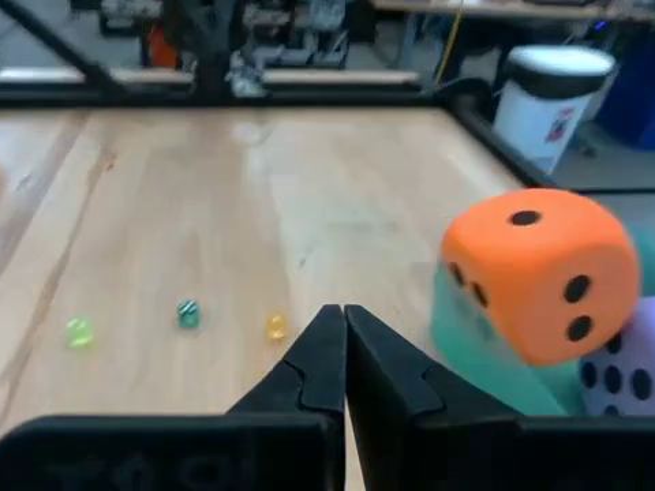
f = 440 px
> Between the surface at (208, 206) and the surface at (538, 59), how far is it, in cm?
207.7
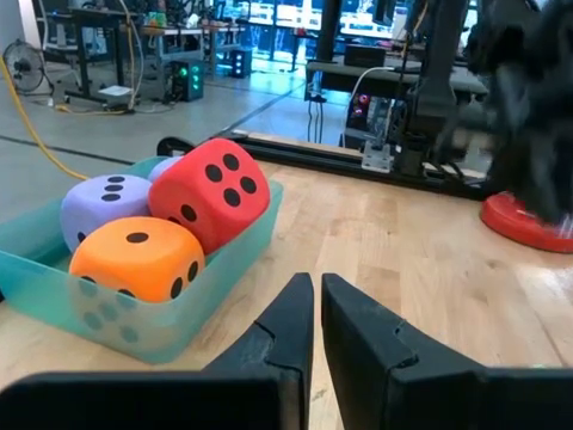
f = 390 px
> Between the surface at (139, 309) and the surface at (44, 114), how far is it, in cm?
406.9
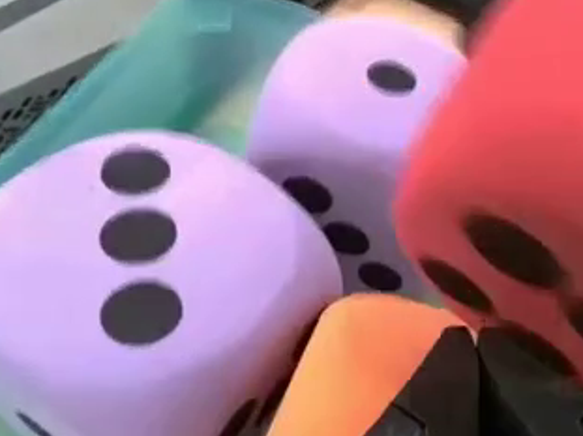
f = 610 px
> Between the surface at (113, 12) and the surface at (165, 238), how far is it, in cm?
167.7
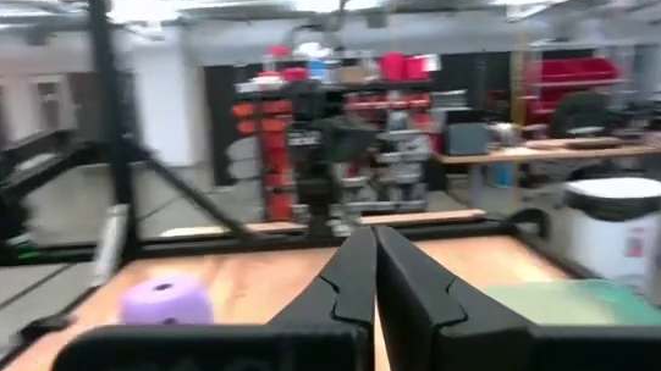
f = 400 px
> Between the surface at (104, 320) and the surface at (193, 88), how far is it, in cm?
472.5
